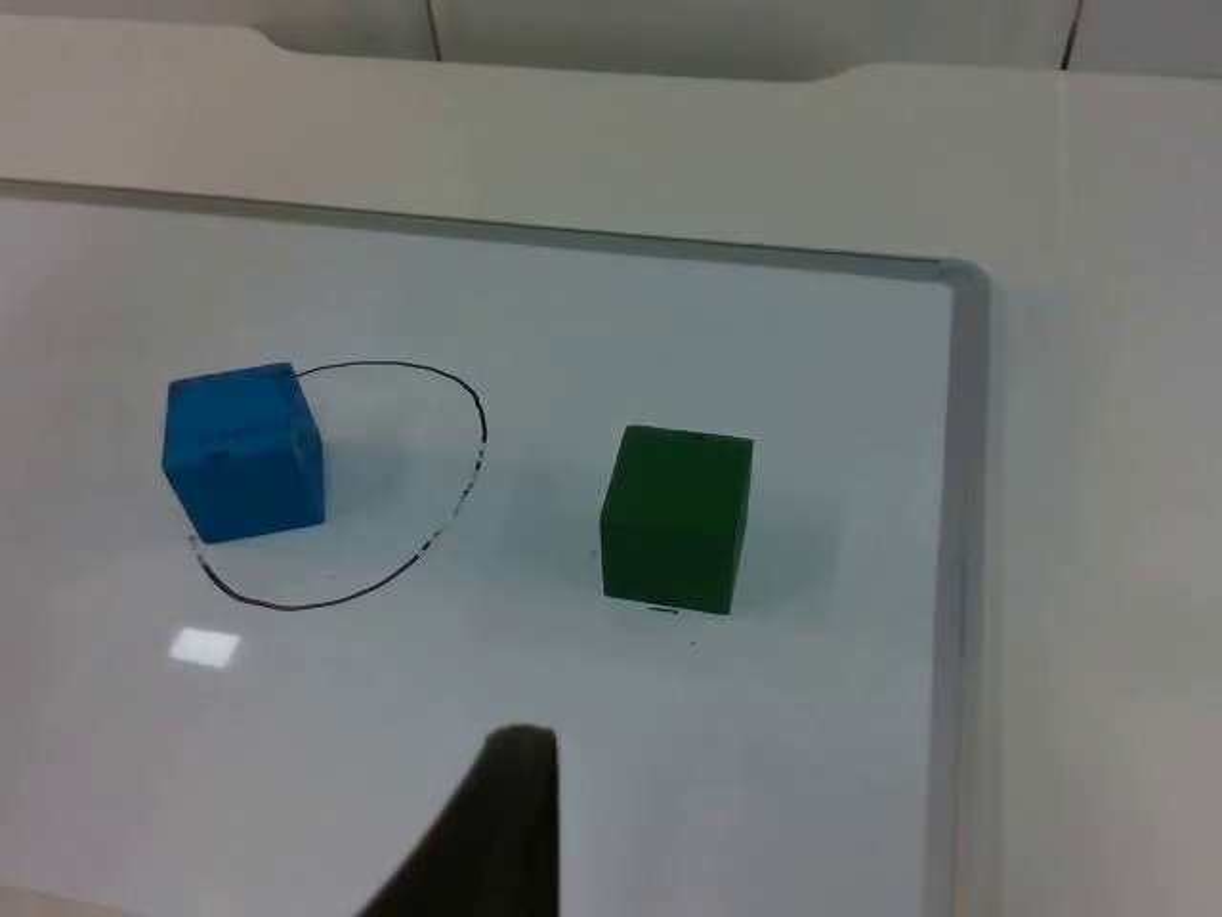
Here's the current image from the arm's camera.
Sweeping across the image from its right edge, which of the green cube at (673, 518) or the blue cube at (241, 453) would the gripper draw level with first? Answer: The green cube
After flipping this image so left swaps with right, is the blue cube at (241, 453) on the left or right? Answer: Right
